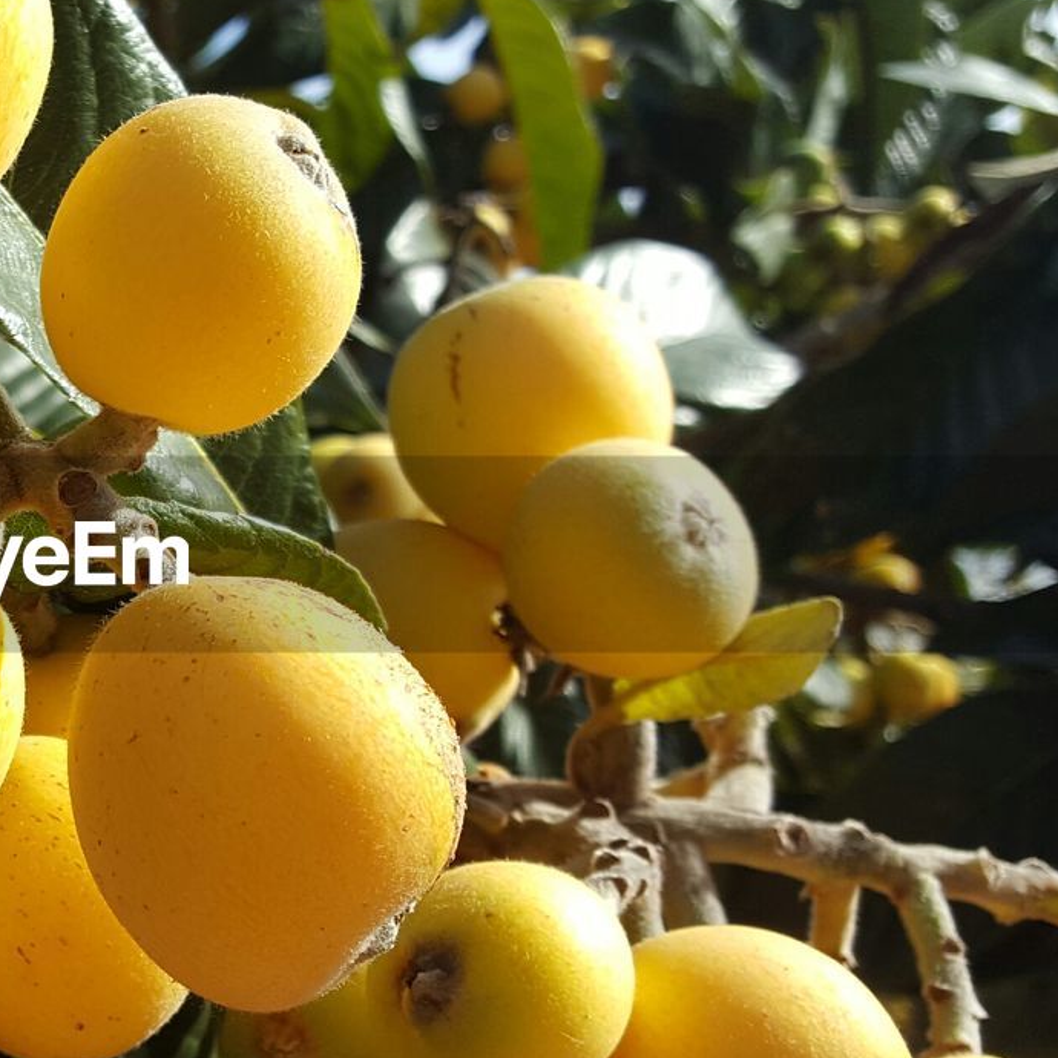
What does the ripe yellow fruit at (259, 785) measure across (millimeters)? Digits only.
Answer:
36
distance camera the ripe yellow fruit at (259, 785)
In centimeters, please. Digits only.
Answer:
23.6
